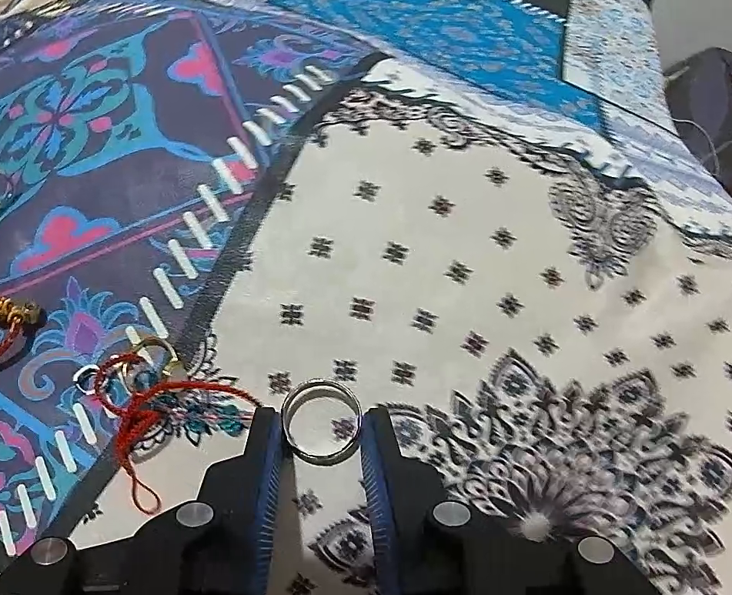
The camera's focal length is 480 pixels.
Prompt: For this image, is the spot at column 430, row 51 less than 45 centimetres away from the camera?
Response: Yes.

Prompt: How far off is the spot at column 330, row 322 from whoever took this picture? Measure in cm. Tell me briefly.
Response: Roughly 13.7 centimetres.

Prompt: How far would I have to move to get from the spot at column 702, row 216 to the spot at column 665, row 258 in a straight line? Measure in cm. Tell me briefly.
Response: Around 7.0 centimetres.

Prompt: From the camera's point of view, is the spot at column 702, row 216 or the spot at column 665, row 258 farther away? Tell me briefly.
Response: Looks like the spot at column 702, row 216.

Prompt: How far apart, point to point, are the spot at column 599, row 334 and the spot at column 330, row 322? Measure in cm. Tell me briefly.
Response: About 8.4 centimetres.

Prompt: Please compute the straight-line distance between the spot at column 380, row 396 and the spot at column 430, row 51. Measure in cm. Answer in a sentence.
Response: It's about 27.8 centimetres.

